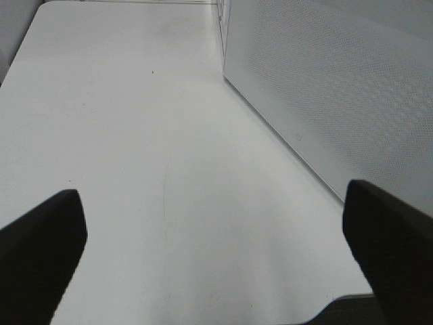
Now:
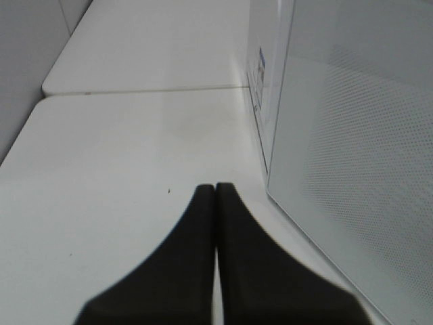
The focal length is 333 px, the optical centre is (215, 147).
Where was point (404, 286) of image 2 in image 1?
[292, 110]
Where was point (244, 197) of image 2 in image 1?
[207, 79]
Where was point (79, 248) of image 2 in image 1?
[92, 103]
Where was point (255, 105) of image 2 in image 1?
[220, 16]
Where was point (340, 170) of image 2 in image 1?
[264, 44]
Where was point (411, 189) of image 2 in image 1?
[294, 46]
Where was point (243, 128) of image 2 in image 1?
[210, 35]
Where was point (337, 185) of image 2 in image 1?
[262, 55]
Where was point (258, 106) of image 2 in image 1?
[222, 15]
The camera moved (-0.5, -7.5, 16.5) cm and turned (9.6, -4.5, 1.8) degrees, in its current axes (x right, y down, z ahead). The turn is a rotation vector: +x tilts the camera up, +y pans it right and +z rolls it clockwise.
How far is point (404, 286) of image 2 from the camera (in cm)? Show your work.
Match in image 1: (292, 110)
Lens distortion: small
Without the rotation = (292, 110) rotated by (-9.6, 4.5, -1.8) degrees = (319, 163)
Shift in y = 163 - 286 = -123 px
Pixels from centre = 163 - 147 = 16 px
Depth = (focal length * move down - pixels from centre * move ahead) / shift = (333 * (-7.5) - 16 * 16.5) / (-123) = (-2497.5 - 264) / (-123) = -2761.5 / (-123) = 22.5 cm
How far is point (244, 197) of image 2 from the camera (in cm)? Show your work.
Match in image 1: (207, 79)
Lens distortion: small
Without the rotation = (207, 79) rotated by (-9.6, 4.5, -1.8) degrees = (232, 136)
Shift in y = 136 - 197 = -61 px
Pixels from centre = 136 - 147 = -11 px
Depth = (focal length * move down - pixels from centre * move ahead) / shift = (333 * (-7.5) - (-11) * 16.5) / (-61) = (-2497.5 - (-181.5)) / (-61) = -2316 / (-61) = 38.0 cm
